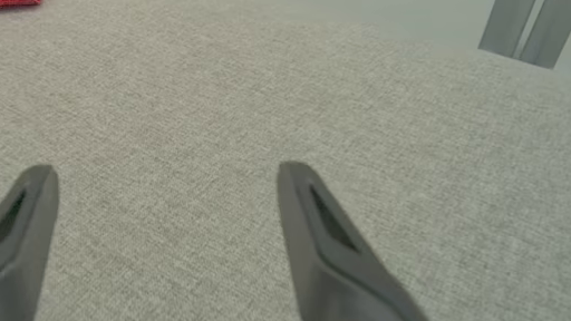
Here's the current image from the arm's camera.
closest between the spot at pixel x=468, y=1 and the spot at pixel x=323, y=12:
the spot at pixel x=323, y=12
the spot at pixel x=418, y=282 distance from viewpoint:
196 millimetres
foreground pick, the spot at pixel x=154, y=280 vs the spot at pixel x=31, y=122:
the spot at pixel x=154, y=280
